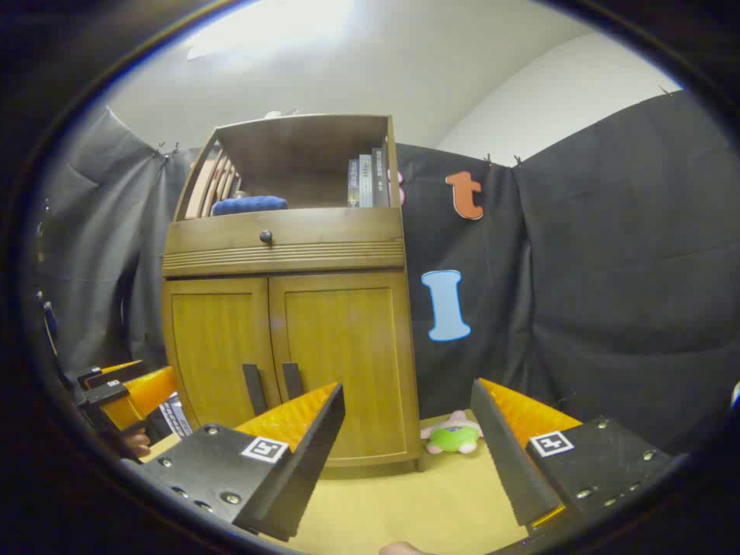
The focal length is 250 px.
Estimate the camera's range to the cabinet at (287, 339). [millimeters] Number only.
460

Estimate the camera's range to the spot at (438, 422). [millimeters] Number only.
820

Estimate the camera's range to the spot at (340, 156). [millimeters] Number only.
854

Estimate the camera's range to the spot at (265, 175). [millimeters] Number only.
905

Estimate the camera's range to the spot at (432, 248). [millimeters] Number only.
987

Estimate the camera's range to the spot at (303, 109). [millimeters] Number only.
1799

